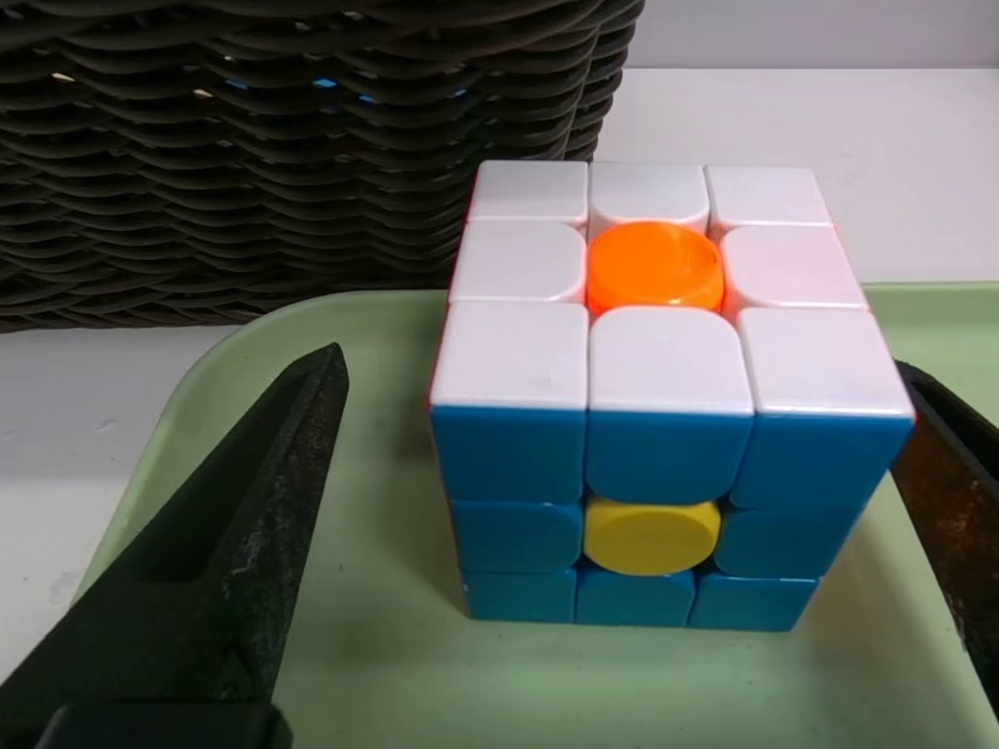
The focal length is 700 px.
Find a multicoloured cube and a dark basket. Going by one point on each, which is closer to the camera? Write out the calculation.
Multicoloured cube: pixel (671, 409), depth ≈ 7.9 cm
Dark basket: pixel (156, 162), depth ≈ 12.5 cm
Compare the depths: 7.9 < 12.5
Closer to the camera: multicoloured cube
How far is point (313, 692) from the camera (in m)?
0.111
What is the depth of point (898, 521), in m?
0.134
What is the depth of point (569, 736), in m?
0.106
